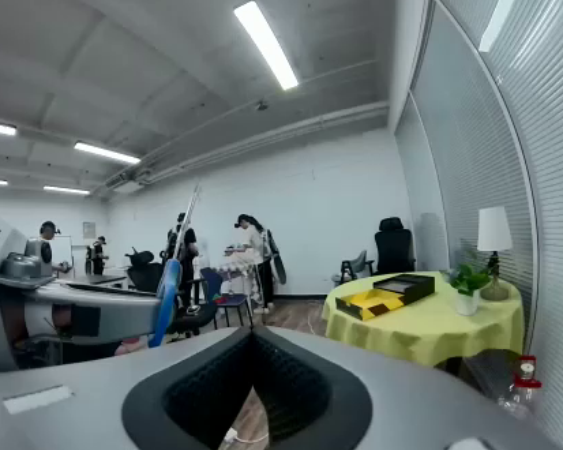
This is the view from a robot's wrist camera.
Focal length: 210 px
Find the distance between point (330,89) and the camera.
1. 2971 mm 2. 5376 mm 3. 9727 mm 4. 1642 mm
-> 1. 2971 mm
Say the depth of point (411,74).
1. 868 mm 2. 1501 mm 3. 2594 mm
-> 2. 1501 mm
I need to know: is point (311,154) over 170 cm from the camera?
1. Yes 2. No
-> 1. Yes
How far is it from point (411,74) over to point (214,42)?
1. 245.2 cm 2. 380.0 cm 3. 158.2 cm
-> 1. 245.2 cm
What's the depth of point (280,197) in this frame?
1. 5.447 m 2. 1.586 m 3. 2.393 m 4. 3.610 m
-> 4. 3.610 m
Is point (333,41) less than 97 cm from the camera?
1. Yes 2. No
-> 2. No
